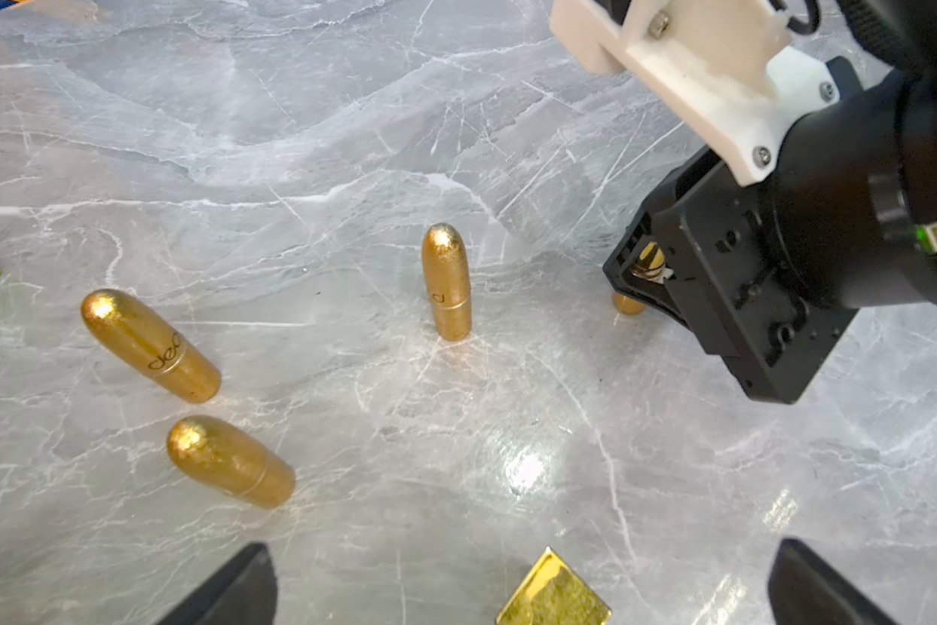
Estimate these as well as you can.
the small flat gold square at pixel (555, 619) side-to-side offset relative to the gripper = 0.7 centimetres to the right
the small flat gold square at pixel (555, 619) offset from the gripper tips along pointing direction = 1.9 centimetres
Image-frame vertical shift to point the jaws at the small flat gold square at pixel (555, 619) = Down
